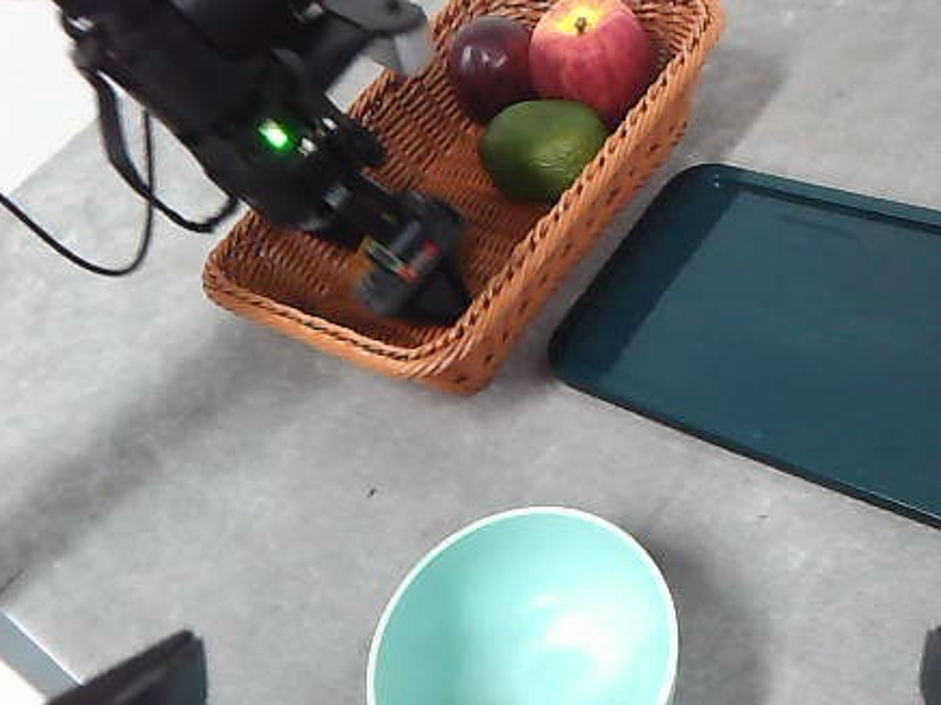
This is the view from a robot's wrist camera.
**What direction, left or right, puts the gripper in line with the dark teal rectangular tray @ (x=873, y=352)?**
right

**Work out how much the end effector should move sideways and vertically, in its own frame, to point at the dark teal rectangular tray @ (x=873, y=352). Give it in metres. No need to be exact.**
0.14 to the right; 0.06 down

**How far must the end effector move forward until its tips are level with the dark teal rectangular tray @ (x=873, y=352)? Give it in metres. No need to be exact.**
0.33

